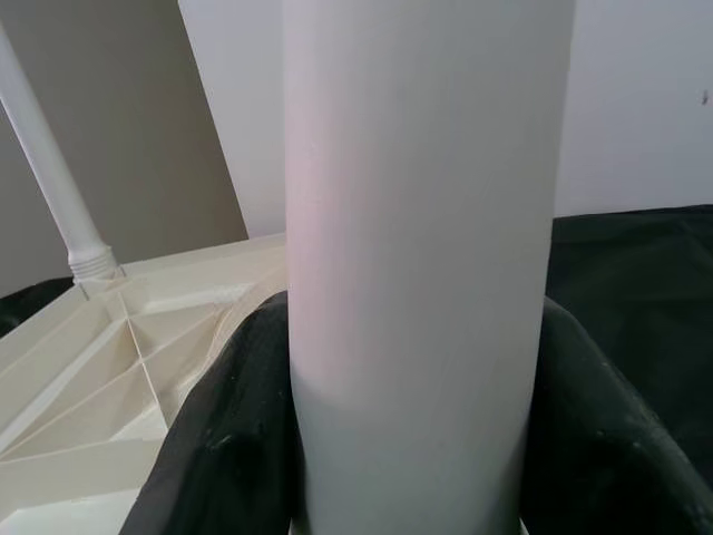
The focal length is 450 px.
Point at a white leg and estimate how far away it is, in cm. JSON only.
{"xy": [425, 105], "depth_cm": 5.4}
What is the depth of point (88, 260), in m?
0.489
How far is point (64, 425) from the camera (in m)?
0.276
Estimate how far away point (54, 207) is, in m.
0.472
